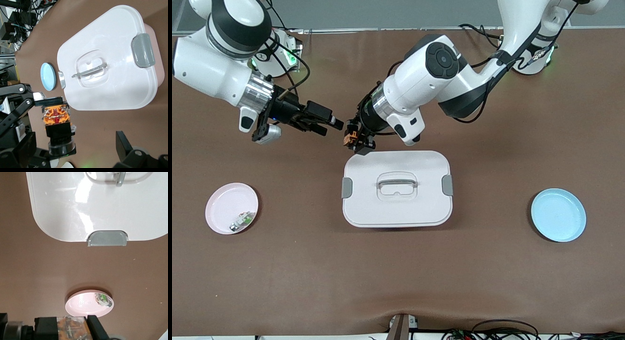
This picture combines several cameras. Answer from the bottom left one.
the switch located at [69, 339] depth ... 12 centimetres
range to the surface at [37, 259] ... 53 centimetres
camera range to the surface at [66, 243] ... 50 centimetres
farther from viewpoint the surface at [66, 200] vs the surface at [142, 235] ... the surface at [142, 235]
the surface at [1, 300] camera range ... 66 centimetres
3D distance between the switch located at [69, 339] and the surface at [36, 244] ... 40 centimetres
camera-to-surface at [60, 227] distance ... 28 centimetres
